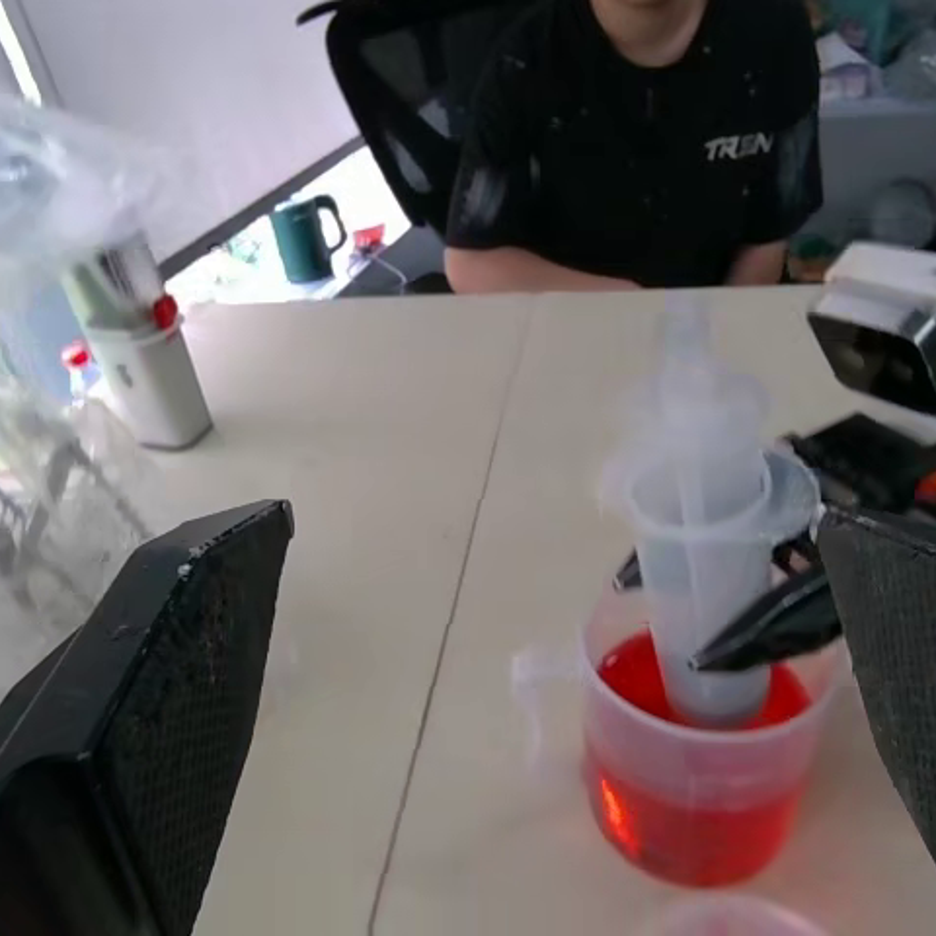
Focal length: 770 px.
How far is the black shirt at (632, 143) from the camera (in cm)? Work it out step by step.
True size ≈ 41.7 cm
Endpoints: (465, 143), (816, 143)
Size in the image = 816 − 465 = 351 px
Depth = focal length × true size / size in the image = 770 × 41.7 / 351 = 91.5 cm
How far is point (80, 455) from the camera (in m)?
0.336
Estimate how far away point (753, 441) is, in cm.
21.4
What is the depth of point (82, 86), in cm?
97.0
